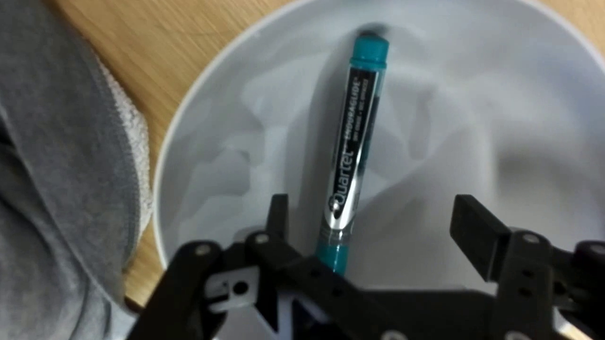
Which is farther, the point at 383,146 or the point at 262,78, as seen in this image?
the point at 383,146

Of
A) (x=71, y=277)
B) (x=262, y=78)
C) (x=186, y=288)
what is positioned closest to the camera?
(x=186, y=288)

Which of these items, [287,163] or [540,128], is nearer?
[540,128]

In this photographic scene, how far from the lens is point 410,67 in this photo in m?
0.16

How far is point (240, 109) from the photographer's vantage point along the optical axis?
0.13 metres

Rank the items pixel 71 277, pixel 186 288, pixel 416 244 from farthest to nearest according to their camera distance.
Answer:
pixel 416 244 > pixel 71 277 > pixel 186 288

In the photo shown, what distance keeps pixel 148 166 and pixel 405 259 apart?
0.14 m

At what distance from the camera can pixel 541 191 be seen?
0.512ft

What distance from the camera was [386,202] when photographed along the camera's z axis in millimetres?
189

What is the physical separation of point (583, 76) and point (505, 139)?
5.2 cm

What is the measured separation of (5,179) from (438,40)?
0.18m

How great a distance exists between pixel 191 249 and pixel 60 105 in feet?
0.28

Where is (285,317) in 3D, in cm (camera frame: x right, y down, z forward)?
(-0.6, 4.2, 10.0)

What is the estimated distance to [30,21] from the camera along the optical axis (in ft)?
0.43

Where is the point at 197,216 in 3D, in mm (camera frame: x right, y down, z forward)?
(-42, 18, 135)

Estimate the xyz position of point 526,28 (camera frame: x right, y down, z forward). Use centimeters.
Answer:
(6.7, -4.4, 10.6)

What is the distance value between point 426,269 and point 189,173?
139 mm

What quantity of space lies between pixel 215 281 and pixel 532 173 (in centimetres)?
14.4

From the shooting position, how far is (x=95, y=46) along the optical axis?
162 millimetres

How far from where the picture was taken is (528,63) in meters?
0.12

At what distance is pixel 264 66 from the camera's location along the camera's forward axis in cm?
11.8

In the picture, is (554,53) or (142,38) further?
(142,38)

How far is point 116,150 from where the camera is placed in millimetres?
154
